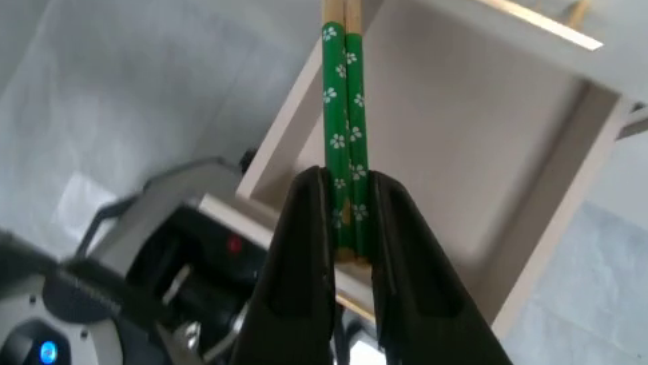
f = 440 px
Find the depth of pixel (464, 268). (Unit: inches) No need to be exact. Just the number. 25
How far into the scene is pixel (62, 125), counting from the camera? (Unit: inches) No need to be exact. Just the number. 45
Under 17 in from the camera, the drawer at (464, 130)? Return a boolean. false
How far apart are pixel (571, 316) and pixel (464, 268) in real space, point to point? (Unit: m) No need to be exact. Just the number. 0.47
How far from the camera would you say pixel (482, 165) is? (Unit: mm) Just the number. 620
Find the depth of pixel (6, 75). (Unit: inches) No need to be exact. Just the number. 45
